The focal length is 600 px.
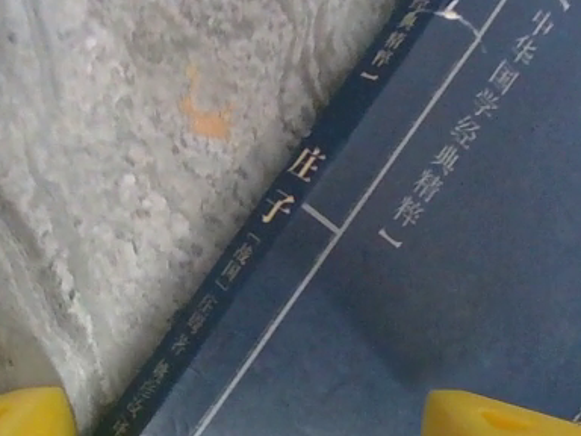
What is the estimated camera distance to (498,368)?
0.363 ft

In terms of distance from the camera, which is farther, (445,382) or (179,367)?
(445,382)

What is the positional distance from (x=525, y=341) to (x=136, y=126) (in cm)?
7.9

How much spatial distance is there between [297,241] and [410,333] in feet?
0.090

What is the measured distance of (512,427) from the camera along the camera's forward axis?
81 mm

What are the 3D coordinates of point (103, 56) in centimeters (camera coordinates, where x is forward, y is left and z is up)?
(7.5, 2.4, 2.1)

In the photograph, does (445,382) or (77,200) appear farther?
(445,382)

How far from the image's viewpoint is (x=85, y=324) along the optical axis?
0.086 meters

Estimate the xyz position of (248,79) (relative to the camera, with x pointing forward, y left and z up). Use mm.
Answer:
(87, 6, 20)

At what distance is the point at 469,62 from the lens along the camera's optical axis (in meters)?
0.093

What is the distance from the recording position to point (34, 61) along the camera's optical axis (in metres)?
0.071

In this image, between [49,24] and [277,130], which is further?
[277,130]

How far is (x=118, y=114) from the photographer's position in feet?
0.258

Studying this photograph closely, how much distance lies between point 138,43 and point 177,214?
0.084ft

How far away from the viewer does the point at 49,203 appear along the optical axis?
0.078 metres

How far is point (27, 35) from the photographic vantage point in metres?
0.070

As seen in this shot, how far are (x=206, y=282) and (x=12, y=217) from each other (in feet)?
0.100

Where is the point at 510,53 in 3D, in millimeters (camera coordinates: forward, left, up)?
(96, -35, 26)

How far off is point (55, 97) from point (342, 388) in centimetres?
6.2

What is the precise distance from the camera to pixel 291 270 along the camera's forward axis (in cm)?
8.8
